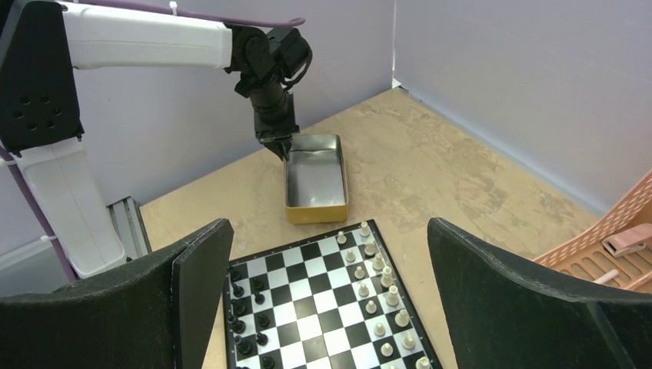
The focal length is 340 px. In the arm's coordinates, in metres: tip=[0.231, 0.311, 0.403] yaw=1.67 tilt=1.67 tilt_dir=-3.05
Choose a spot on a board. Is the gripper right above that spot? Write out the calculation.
Board: at (317, 332)
Going straight down, the gripper lands: below the picture
Offset right in the picture ≈ -0.058 m
Offset up in the picture ≈ 0.096 m
Picture right, in the arm's axes = (cos(yaw), sin(yaw)) = (cos(1.67), sin(1.67)) = (-0.099, 0.995)
Picture up, in the arm's axes = (-sin(yaw), cos(yaw)) = (-0.995, -0.099)
Move = offset right * picture right + offset up * picture up = -0.058 * (-0.099, 0.995) + 0.096 * (-0.995, -0.099) = (-0.090, -0.067) m
Goal = tip + move = (0.231, 0.311) + (-0.090, -0.067) = (0.141, 0.244) m
Distance to move = sqrt((-0.090)^2 + (-0.067)^2) = 0.112 m
Lined up (within 0.02 m)? 0.112 >= 0.02, so no
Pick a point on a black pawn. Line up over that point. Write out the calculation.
Black pawn: at (261, 337)
Going straight down, the gripper lands: below the picture
Offset right in the picture ≈ -0.138 m
Offset up in the picture ≈ 0.088 m
Picture right, in the arm's axes = (cos(yaw), sin(yaw)) = (cos(1.67), sin(1.67)) = (-0.099, 0.995)
Picture up, in the arm's axes = (-sin(yaw), cos(yaw)) = (-0.995, -0.099)
Move = offset right * picture right + offset up * picture up = -0.138 * (-0.099, 0.995) + 0.088 * (-0.995, -0.099) = (-0.074, -0.146) m
Goal = tip + move = (0.231, 0.311) + (-0.074, -0.146) = (0.157, 0.165) m
Distance to move = sqrt((-0.074)^2 + (-0.146)^2) = 0.164 m
Lined up to begin with (within 0.02 m)? 0.164 >= 0.02, so no
